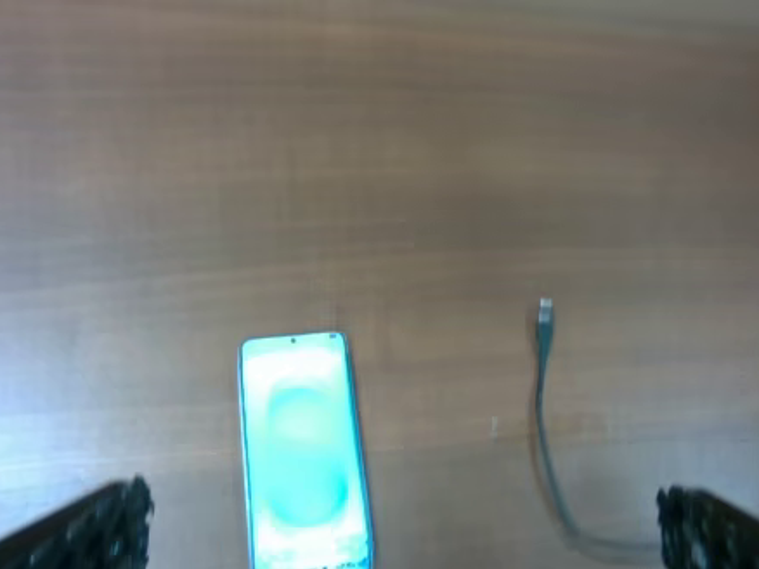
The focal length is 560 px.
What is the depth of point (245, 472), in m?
0.344
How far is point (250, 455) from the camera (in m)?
0.342
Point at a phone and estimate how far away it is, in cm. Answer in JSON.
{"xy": [300, 431], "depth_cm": 35.1}
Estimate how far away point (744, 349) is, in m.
0.451
